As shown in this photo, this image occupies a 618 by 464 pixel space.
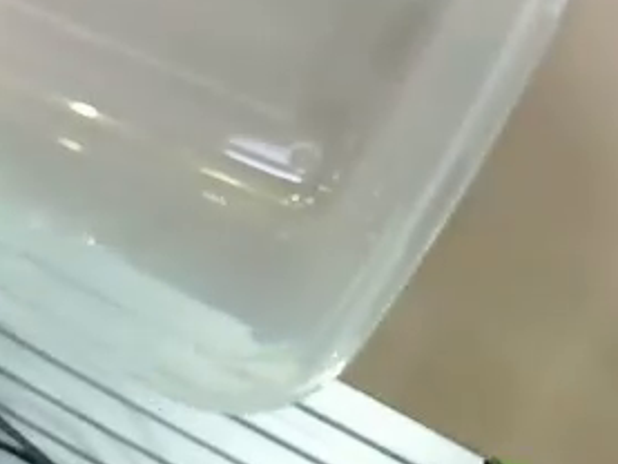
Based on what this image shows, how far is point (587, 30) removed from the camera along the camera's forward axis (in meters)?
0.236

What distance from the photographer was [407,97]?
0.253 m

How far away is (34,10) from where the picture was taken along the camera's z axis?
0.869 ft

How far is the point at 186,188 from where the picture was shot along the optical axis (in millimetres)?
278

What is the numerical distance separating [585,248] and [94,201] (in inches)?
6.78

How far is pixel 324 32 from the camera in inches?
9.88

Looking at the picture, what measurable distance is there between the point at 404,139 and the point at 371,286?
51 millimetres

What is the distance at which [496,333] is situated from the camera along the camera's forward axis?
0.901ft

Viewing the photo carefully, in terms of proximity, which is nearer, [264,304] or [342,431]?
[264,304]

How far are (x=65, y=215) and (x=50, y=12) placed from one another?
0.247 ft

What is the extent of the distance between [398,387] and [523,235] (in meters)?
0.072

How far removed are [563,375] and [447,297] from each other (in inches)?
2.02

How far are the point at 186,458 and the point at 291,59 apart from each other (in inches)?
12.73

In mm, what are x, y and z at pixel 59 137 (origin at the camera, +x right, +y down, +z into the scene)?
(-89, -35, 280)

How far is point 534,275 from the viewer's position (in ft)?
0.870

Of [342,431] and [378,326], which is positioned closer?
[378,326]

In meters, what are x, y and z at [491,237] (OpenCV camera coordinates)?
(0.061, 0.001, 0.263)

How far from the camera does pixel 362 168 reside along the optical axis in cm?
26.4

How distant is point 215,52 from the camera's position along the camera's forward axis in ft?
0.851

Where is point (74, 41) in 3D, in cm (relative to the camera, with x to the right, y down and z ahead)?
(-7.9, -6.7, 26.6)

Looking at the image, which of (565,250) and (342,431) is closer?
(565,250)
